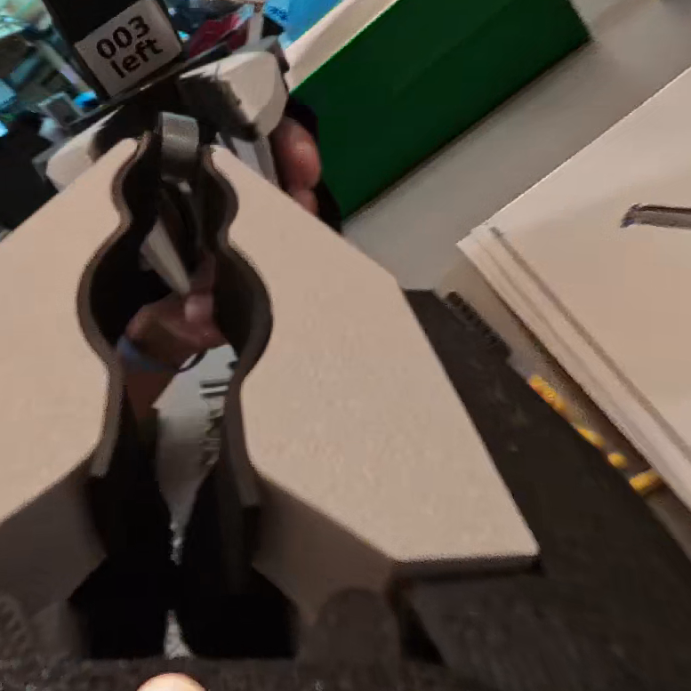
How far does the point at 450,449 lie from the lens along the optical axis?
8.1 cm

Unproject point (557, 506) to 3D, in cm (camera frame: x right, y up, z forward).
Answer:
(1.8, -1.4, 7.8)

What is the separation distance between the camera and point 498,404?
3.42 inches

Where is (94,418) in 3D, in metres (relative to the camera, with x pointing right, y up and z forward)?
(-0.027, -0.007, 0.075)

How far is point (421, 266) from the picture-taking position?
0.413 metres

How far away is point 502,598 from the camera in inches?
2.75

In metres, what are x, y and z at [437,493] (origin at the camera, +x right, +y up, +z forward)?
(0.008, -0.013, 0.077)

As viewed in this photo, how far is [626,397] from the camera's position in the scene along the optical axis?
0.252 m

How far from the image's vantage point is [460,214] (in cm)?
42.6

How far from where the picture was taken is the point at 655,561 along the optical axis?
7.5 cm

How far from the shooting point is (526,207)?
383 millimetres

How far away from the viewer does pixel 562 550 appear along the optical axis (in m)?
0.074
